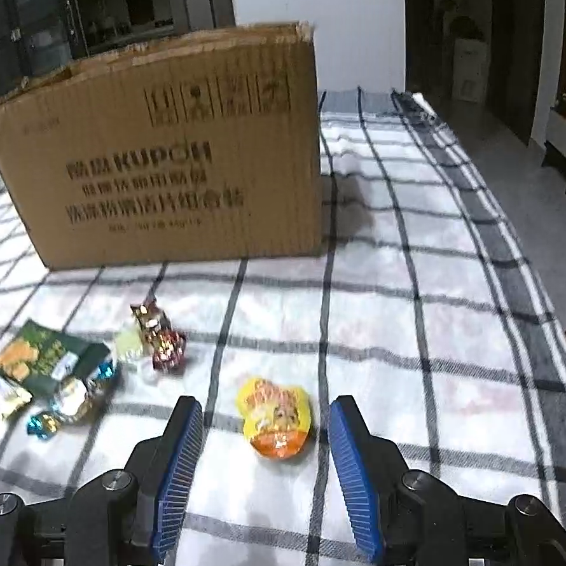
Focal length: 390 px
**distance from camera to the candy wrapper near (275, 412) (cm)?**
approximately 17.4 cm

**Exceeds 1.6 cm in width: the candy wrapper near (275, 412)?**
yes

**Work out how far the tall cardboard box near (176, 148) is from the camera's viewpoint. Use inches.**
approximately 8.7 in

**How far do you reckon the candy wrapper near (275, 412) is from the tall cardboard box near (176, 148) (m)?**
approximately 0.161 m

